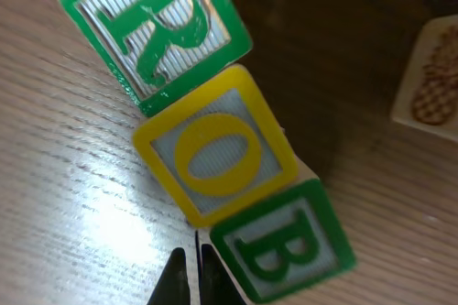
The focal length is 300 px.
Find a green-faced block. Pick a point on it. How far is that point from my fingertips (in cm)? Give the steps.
Where the fingertips would meet: at (184, 272), depth ≈ 9.5 cm
Green-faced block: at (282, 245), depth ≈ 7.5 cm
Ahead = object depth − fingertip depth = 7.5 − 9.5 = -2.0 cm
Right of the fingertips ≈ 2.5 cm
Down from the fingertips ≈ -1.4 cm
Distance = √(ahead² + right² + down²) = √((-2.0)² + 2.5² + (-1.4)²) = 3.5 cm
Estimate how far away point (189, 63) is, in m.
0.061
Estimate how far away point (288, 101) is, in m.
0.093
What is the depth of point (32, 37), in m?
0.088
